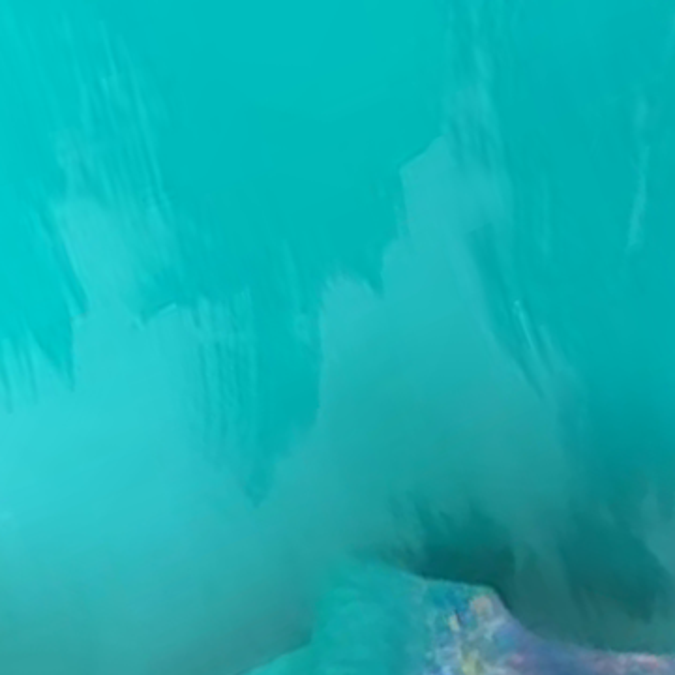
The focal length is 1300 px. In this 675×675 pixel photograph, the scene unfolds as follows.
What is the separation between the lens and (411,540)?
587 millimetres

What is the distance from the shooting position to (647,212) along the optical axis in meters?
0.452

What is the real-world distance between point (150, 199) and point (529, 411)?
18.5cm

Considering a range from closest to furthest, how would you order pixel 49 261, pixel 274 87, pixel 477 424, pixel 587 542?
1. pixel 274 87
2. pixel 49 261
3. pixel 477 424
4. pixel 587 542

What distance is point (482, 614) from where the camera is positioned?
21.89 inches

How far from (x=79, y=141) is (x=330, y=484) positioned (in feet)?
0.669

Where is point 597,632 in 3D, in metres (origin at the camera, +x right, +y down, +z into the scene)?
(0.131, 0.148, 0.653)

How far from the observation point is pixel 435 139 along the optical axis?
422 mm

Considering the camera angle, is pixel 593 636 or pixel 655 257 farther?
pixel 593 636

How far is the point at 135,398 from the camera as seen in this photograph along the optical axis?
20.03 inches

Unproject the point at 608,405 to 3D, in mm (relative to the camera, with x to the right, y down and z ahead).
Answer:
(111, 28, 530)

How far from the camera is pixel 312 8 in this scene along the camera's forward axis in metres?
0.385

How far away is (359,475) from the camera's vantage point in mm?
556

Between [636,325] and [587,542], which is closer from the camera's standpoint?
[636,325]

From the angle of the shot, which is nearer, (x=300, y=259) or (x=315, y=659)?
(x=300, y=259)

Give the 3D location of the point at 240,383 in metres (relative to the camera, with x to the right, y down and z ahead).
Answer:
(-0.036, 0.017, 0.504)

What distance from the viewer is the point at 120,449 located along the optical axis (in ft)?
1.747

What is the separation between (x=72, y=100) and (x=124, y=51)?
0.95 inches

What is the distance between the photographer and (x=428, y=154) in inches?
16.79

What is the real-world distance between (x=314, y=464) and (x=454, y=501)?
69mm

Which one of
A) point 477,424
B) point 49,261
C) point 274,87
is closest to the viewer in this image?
point 274,87

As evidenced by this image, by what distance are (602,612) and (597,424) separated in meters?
0.148

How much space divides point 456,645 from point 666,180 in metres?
0.224
